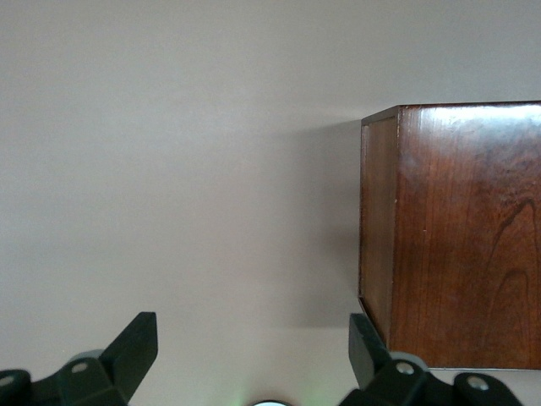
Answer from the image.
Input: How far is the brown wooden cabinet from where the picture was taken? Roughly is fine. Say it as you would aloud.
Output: forty-one centimetres
